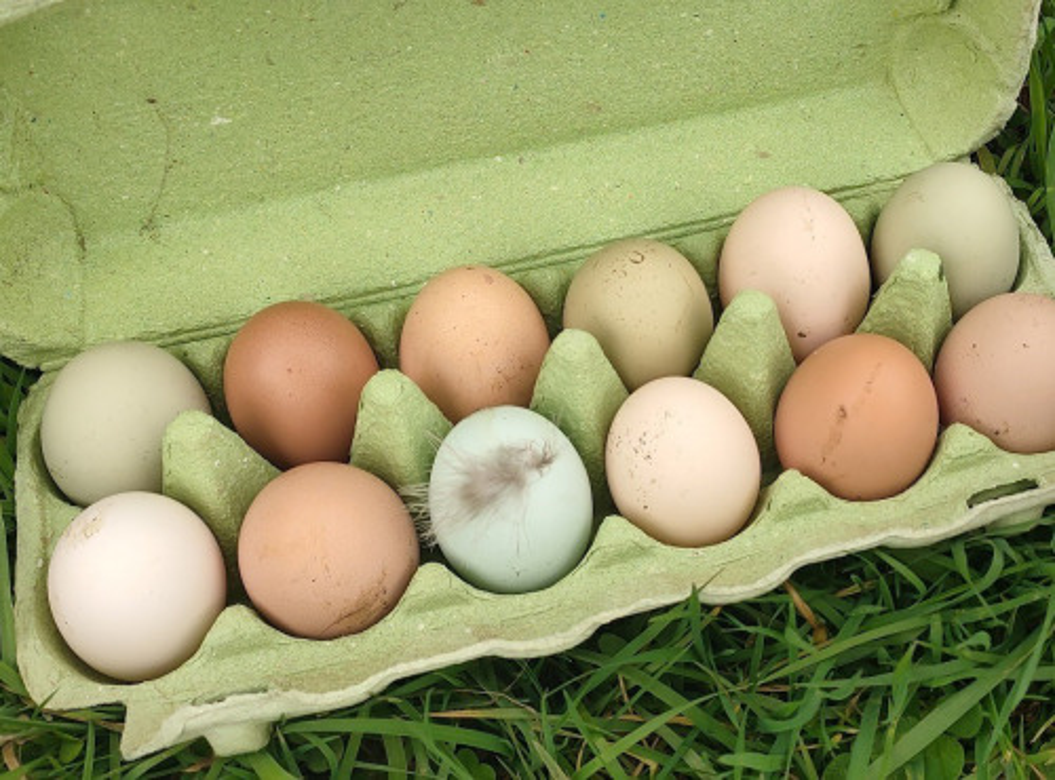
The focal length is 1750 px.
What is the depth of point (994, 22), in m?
0.503
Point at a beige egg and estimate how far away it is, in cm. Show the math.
Location: (798, 264)
Edge pixels: (752, 203), (851, 332)
Size in pixels = sqrt((851 - 752)**2 + (332 - 203)**2) = 163 px
Actual size ~ 4.5 cm
Depth = focal length * actual size / size in pixels = 1750 * 4.5 / 163 = 48.3 cm
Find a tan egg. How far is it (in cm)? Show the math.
Location: (325, 551)
Edge pixels: (245, 587), (408, 513)
Size in pixels = sqrt((408 - 245)**2 + (587 - 513)**2) = 179 px
Actual size ~ 4.5 cm
Depth = focal length * actual size / size in pixels = 1750 * 4.5 / 179 = 44.0 cm
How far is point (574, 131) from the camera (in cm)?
51.8
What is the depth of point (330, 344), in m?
0.473
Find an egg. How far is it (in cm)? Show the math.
Location: (136, 585)
Edge pixels: (119, 677), (152, 494)
Size in pixels = sqrt((152 - 119)**2 + (677 - 494)**2) = 186 px
Actual size ~ 4.7 cm
Depth = focal length * actual size / size in pixels = 1750 * 4.7 / 186 = 44.2 cm
